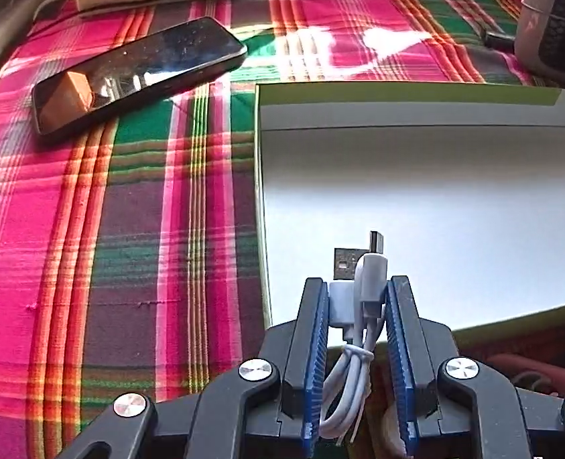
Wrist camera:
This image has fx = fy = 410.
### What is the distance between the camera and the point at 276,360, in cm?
That's 8.4 centimetres.

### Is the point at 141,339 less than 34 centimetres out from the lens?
yep

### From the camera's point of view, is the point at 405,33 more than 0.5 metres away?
nope

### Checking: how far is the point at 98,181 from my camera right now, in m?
About 0.223 metres.

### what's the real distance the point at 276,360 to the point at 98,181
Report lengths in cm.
~18.2 centimetres

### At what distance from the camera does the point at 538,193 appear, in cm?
Approximately 21.2 centimetres.

